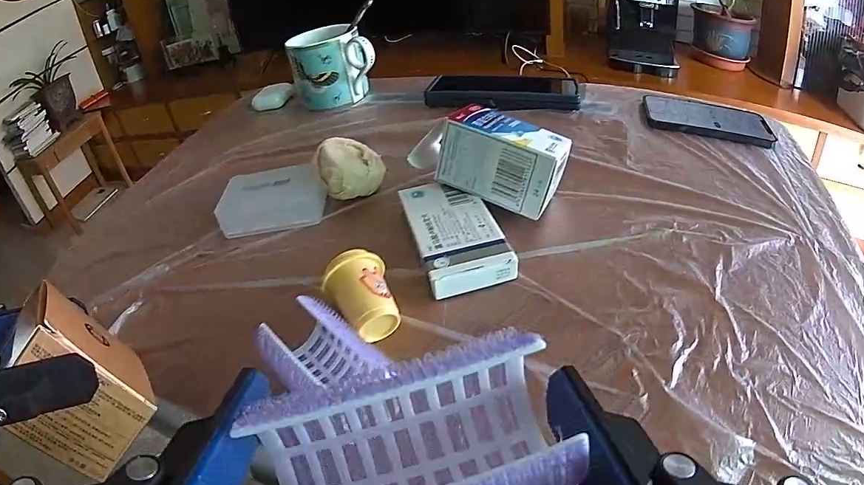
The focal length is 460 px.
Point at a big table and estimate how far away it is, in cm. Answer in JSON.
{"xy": [691, 297], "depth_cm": 22.7}
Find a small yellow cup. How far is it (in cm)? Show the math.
Position in the image: (364, 294)
Edge pixels: (334, 256), (397, 329)
Span in the image = sqrt((397 - 334)**2 + (329 - 256)**2) = 96 px
Real span ~ 5.1 cm
Distance = focal length * real span / span in the image = 460 * 5.1 / 96 = 24.4 cm
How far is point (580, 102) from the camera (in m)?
0.40
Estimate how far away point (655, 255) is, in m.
0.26
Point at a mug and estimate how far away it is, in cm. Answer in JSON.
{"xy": [327, 69], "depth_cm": 45.4}
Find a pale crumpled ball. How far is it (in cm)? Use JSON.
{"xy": [349, 167], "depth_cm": 31.6}
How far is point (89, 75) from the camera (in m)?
2.14
